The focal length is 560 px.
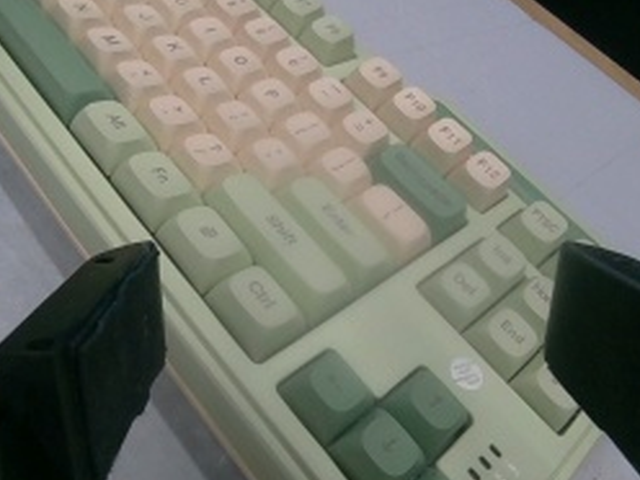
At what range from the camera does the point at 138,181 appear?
155 mm

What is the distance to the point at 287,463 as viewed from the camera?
0.128 m

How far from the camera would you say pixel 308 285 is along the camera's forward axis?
15.1cm

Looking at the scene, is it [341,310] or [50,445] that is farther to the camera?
[341,310]

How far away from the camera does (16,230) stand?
164mm

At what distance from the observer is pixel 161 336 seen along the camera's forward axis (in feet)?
0.324

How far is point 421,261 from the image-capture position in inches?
7.01

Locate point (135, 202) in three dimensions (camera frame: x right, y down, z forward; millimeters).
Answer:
(-52, -10, 157)

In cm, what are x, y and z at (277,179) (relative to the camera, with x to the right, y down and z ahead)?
(-1.3, -1.9, 17.5)

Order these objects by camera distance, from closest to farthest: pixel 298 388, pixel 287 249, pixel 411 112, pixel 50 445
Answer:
1. pixel 50 445
2. pixel 298 388
3. pixel 287 249
4. pixel 411 112

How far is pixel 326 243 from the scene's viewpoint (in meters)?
0.165

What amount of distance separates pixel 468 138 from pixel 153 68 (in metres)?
0.114

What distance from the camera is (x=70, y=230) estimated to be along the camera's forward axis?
0.536 feet

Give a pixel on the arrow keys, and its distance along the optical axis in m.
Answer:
(390, 450), 0.129 m

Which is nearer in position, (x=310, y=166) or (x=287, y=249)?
(x=287, y=249)

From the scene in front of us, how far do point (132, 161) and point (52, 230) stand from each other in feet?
0.117

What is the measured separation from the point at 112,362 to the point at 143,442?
7.3 centimetres

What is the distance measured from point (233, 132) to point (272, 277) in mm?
53
